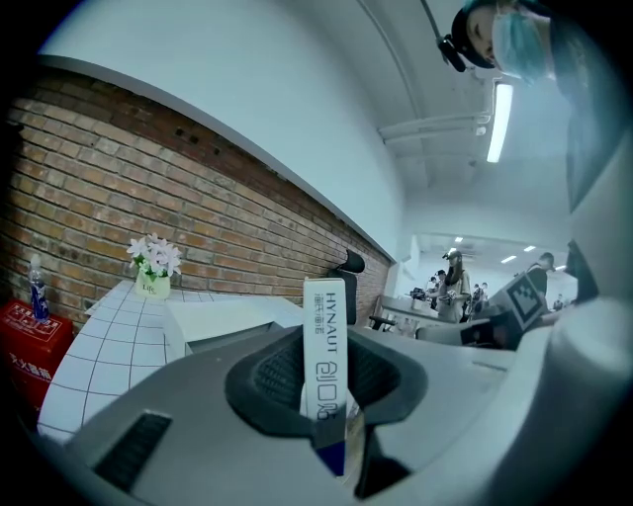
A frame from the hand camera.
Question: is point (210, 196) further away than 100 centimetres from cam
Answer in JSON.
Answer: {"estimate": false}

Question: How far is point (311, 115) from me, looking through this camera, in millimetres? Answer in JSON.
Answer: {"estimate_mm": 734}

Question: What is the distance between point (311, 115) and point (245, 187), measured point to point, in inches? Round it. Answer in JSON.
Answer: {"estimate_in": 24}

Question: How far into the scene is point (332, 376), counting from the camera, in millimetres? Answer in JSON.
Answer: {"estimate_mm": 74}

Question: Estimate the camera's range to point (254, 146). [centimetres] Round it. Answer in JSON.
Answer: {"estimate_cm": 55}

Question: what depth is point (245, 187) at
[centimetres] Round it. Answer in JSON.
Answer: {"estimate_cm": 67}

